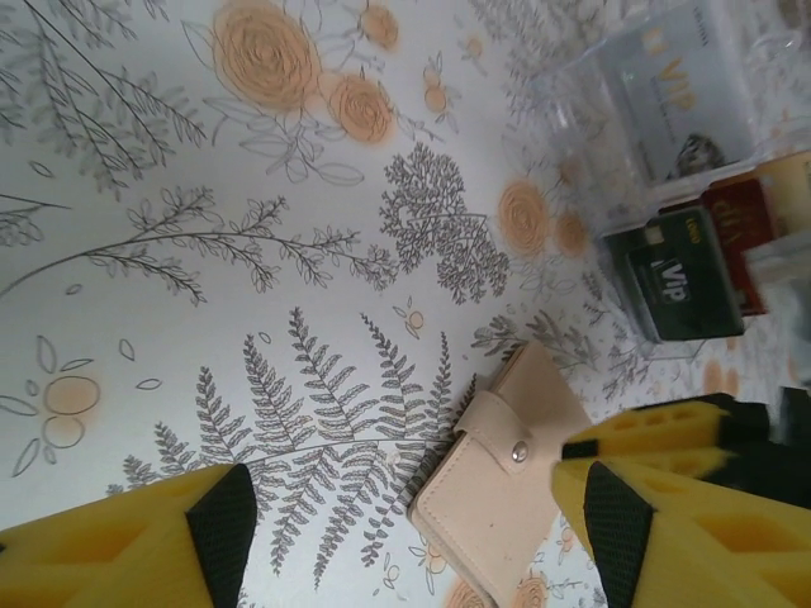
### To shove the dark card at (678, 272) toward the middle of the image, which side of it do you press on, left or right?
right

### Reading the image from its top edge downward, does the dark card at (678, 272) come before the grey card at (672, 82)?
no

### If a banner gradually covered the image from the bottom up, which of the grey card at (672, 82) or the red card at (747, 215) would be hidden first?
the red card

